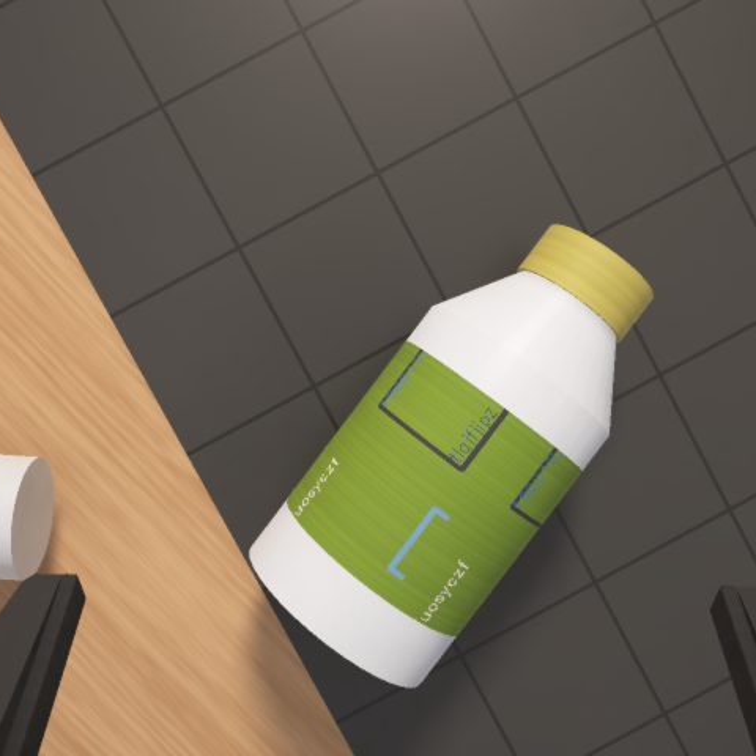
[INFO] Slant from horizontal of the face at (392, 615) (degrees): 11
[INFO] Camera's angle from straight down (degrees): 4
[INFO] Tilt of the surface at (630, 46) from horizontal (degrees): 0
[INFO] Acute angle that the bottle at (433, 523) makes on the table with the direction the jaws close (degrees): 54
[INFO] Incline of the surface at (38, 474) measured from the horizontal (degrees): 90
